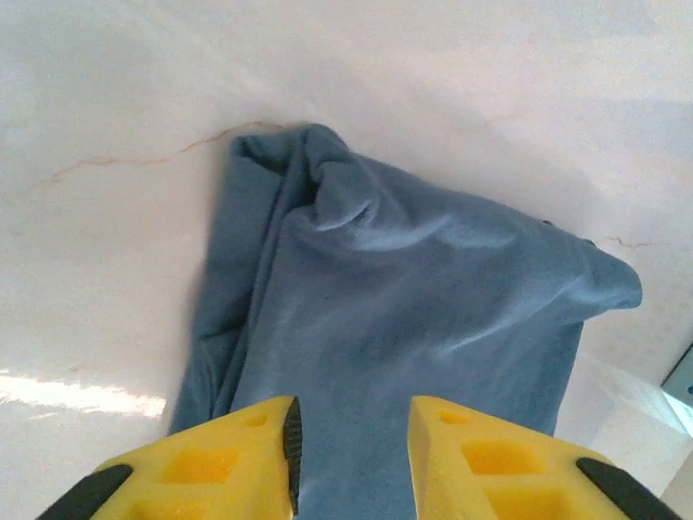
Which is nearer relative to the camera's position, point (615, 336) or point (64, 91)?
point (64, 91)

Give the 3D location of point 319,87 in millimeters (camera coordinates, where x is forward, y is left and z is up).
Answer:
(150, 10, 61)

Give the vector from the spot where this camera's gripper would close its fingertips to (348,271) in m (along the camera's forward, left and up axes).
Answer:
(0.062, 0.001, 0.031)

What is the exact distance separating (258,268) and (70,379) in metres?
0.073

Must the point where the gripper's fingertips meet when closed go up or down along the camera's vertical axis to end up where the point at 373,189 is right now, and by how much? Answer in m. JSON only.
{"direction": "up", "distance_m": 0.057}

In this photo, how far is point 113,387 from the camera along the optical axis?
0.151m

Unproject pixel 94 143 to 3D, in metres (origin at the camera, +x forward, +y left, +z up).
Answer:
(0.123, 0.074, 0.034)

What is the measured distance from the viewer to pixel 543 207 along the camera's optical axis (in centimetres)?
23.2

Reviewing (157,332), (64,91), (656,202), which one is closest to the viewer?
(64,91)

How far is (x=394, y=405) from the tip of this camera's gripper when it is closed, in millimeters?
101

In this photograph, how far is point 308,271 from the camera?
14.8 centimetres

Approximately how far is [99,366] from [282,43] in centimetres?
12.6

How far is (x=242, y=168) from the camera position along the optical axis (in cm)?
14.0

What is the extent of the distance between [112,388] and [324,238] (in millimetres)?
93

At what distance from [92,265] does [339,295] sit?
0.082m

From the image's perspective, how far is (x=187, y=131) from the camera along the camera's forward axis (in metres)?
0.134

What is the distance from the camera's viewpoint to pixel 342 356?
6.62 inches

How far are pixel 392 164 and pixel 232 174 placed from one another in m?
0.067

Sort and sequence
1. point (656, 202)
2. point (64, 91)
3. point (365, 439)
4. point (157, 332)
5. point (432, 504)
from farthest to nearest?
point (656, 202), point (365, 439), point (157, 332), point (64, 91), point (432, 504)

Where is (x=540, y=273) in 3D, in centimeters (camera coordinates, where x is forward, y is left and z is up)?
(17.6, -8.1, -0.6)

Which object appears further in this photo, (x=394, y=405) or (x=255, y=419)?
(x=394, y=405)

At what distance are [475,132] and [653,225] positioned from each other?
19.4cm

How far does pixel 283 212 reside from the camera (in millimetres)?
141

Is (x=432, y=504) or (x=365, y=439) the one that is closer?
(x=432, y=504)

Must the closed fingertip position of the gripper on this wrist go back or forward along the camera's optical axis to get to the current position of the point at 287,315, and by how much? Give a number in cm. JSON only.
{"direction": "forward", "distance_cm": 5.6}

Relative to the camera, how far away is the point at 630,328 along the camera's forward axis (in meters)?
0.340

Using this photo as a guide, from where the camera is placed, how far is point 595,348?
0.321m
